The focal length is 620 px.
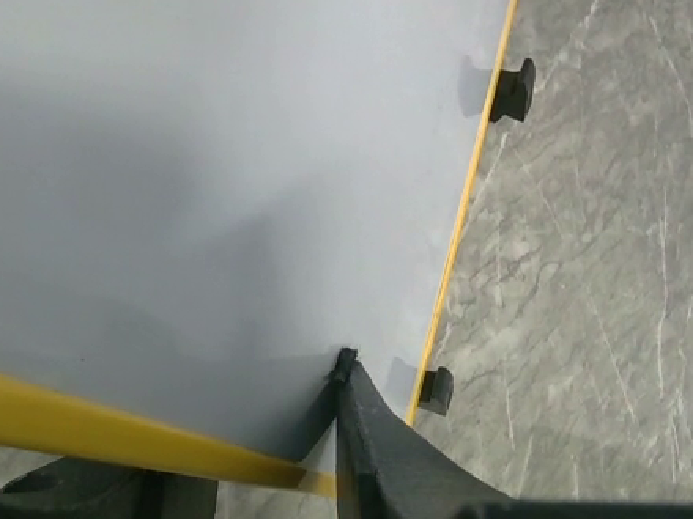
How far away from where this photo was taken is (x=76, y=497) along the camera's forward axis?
64mm

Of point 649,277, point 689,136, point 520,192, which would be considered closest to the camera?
point 520,192

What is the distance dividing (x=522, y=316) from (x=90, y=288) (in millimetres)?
275

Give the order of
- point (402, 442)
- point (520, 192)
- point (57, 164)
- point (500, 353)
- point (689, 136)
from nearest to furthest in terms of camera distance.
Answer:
point (57, 164) < point (402, 442) < point (500, 353) < point (520, 192) < point (689, 136)

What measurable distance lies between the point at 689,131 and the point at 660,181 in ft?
0.181

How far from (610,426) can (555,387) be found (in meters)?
0.055

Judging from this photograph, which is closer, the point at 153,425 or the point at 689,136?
the point at 153,425

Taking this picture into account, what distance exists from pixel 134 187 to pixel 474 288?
238mm

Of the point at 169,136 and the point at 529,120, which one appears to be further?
the point at 529,120

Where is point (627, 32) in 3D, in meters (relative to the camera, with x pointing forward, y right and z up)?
(0.402, 0.174, 0.140)

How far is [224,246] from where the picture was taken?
104mm

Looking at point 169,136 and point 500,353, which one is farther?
point 500,353

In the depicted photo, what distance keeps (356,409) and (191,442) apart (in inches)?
1.25

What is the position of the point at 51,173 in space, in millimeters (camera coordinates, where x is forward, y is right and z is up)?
(70, -34, 10)

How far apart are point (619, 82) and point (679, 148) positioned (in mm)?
74

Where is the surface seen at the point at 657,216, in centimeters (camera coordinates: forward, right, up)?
(40.4, 19.6, 2.7)

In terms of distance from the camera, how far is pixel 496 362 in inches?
12.06

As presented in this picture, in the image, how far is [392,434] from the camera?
9.7 cm

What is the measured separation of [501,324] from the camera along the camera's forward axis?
12.22 inches

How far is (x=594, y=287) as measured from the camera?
359mm

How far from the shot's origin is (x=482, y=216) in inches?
12.20

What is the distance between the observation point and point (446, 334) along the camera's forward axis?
0.289m

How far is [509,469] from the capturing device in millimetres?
305
